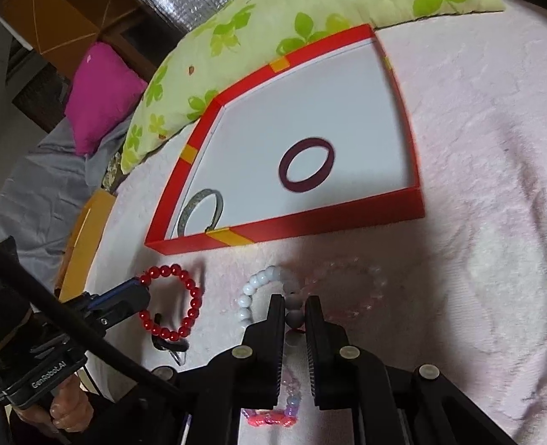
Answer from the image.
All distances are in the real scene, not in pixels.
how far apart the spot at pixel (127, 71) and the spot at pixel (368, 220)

95.3 cm

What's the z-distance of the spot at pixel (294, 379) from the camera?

13.1 cm

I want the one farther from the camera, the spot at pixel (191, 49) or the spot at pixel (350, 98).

The spot at pixel (191, 49)

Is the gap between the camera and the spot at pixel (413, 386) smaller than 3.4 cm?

No

